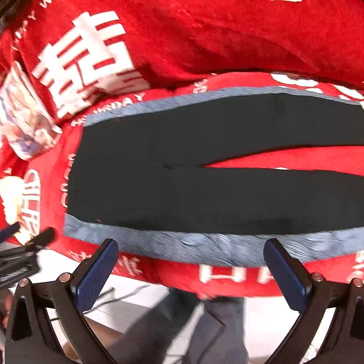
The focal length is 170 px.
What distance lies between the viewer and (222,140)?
0.306m

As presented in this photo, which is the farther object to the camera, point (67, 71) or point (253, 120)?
point (67, 71)

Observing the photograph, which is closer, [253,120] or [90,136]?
[253,120]

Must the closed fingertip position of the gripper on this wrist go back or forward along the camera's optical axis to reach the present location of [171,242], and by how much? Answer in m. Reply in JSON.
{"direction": "forward", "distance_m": 0.163}

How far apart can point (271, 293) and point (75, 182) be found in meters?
0.506

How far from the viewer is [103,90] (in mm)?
416

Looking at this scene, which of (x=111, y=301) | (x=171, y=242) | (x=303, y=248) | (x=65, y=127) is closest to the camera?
(x=303, y=248)

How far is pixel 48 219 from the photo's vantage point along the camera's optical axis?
0.421 meters

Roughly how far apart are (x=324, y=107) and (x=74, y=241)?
703mm

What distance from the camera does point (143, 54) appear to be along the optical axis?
0.312 m

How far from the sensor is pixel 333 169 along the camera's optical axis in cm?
23.1

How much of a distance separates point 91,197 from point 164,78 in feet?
1.124

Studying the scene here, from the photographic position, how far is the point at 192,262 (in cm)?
27.6

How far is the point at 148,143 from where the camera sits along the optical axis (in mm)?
358

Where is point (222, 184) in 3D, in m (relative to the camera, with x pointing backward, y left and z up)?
(-0.283, -0.068, -0.004)

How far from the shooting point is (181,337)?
0.668 m

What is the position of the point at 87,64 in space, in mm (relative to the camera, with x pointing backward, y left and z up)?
(-329, 256, 317)

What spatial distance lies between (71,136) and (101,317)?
43.85 inches

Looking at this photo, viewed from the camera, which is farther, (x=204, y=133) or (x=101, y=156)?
(x=101, y=156)

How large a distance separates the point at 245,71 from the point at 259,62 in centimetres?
5.1

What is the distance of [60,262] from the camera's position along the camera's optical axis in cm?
89.4

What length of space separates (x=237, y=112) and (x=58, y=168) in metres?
0.530

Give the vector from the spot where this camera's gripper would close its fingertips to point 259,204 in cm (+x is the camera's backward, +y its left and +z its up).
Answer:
(-12.7, -11.6, 0.8)

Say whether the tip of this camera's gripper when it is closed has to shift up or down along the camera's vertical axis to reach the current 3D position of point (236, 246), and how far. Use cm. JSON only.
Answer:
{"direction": "down", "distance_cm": 6.1}

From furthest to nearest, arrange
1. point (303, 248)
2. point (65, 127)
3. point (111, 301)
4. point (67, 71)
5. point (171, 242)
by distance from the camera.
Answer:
point (111, 301) → point (65, 127) → point (67, 71) → point (171, 242) → point (303, 248)

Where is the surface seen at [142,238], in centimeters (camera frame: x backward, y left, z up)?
(-30.8, 7.5, -10.5)

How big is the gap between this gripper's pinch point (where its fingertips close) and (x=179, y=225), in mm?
166
